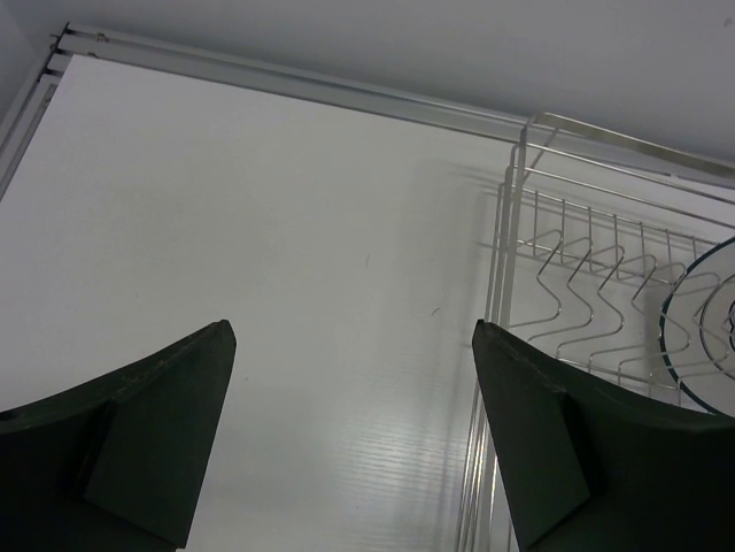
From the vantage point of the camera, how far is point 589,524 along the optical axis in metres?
0.074

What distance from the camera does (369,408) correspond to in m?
0.386

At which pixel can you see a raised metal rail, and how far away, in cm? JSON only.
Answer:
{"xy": [287, 79], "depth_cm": 50.9}

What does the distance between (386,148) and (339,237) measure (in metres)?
0.122

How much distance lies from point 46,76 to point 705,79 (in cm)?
71.7

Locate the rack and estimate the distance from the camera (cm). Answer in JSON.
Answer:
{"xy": [574, 265], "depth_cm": 47.2}

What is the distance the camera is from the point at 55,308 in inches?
14.91

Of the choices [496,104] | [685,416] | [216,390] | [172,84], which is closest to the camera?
[685,416]

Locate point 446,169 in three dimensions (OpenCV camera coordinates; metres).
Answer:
(0.082, -0.117, 0.493)

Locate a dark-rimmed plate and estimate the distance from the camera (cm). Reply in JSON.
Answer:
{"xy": [703, 334], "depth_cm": 42.1}

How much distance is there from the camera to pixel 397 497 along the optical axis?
1.191ft

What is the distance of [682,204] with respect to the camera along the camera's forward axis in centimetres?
52.6

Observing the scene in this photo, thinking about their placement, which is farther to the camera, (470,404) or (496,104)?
(496,104)

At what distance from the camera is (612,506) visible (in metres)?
0.067

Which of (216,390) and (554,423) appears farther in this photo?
(216,390)

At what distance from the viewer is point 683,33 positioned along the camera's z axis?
451 millimetres

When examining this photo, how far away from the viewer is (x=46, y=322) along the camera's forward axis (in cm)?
37.4

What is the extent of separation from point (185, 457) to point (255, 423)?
27.1 centimetres

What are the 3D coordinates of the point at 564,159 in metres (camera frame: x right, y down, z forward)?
(0.226, -0.137, 0.525)

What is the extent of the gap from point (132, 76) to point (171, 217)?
18.2 centimetres
